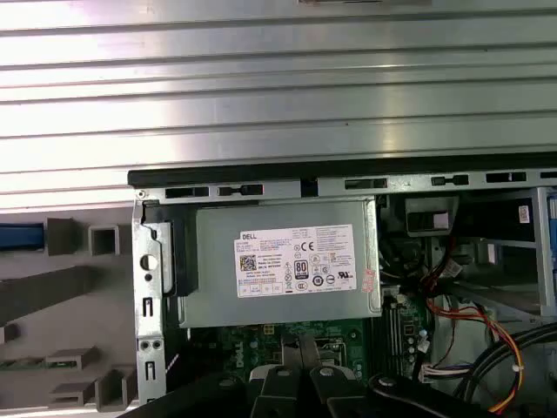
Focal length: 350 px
distance the surface at x=456, y=36 to the surface at x=318, y=16: 16.1 centimetres
lens-to-grey power-supply box seen at x=279, y=261 distance: 22.2 centimetres
the surface at x=62, y=223/the surface at x=237, y=248 farther from lens: the surface at x=62, y=223
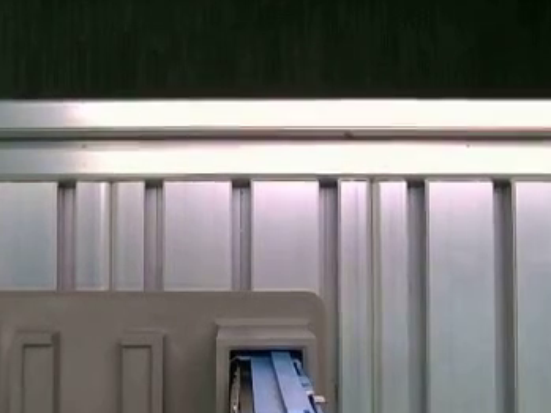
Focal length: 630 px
distance the surface at x=476, y=131 to the surface at x=300, y=219: 9.0 centimetres
lens-to-surface at x=78, y=78 distance: 107.7 centimetres
the surface at x=300, y=219/the surface at x=150, y=68 farther from lens: the surface at x=150, y=68
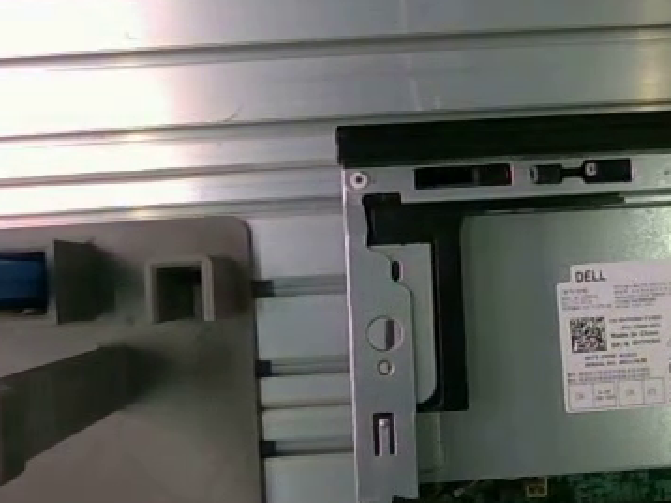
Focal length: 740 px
distance the surface at x=458, y=70 to the surface at x=246, y=169: 11.8 centimetres
lens-to-surface at x=49, y=458 distance: 37.2 centimetres
the surface at x=626, y=314/the surface at x=246, y=169 farther from lens: the surface at x=246, y=169
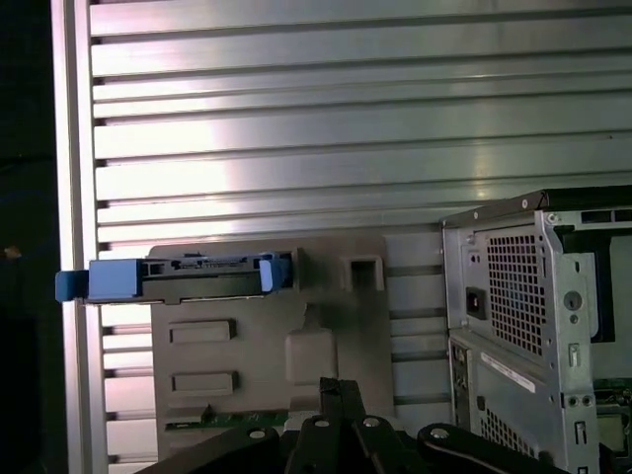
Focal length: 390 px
distance the disk seen at x=189, y=276 to the surface at x=388, y=251: 20.7 centimetres
lens-to-surface at x=321, y=439 distance: 9.9 centimetres
the surface at x=236, y=403/the disk seen at x=189, y=276 farther from lens: the surface at x=236, y=403
